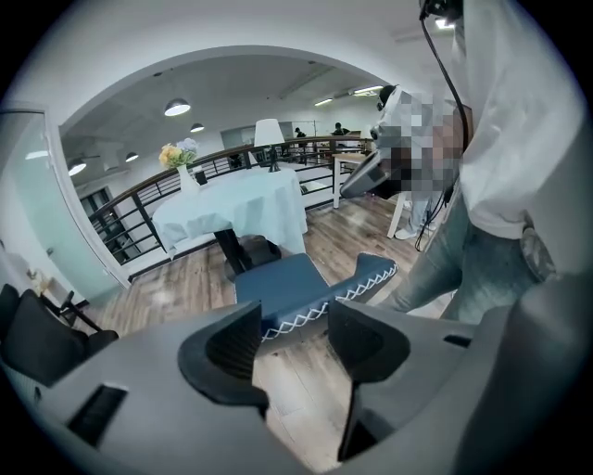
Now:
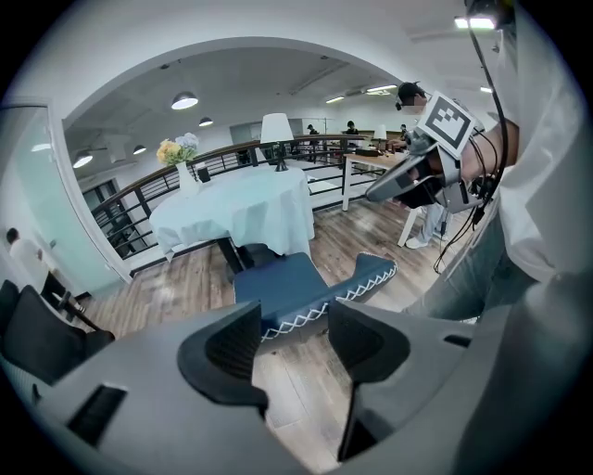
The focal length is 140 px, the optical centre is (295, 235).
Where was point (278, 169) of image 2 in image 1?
[271, 170]
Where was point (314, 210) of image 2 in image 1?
[307, 208]
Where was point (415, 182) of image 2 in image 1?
moved
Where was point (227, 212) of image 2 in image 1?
[229, 207]
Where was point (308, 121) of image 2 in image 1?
[297, 124]
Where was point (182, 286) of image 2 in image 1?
[181, 286]
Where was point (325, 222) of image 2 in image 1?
[317, 219]
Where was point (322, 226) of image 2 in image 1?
[315, 223]
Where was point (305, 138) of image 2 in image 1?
[295, 141]
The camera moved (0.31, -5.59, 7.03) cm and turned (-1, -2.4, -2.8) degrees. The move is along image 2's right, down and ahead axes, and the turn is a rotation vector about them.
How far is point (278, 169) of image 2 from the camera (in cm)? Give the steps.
Same point in image 1: (271, 170)
Lens distortion: small
With the camera's turn undone = (271, 170) rotated by (1, 2.4, 2.8) degrees = (280, 166)
Parallax in y = 166 - 169 = -3 px, too small to triangulate
Depth ≈ 90.1 cm
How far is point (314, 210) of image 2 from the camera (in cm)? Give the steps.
Same point in image 1: (307, 208)
Lens distortion: small
With the camera's turn undone = (307, 208) rotated by (1, 2.4, 2.8) degrees = (314, 206)
Parallax in y = 206 - 210 = -4 px, too small to triangulate
Depth ≈ 192.2 cm
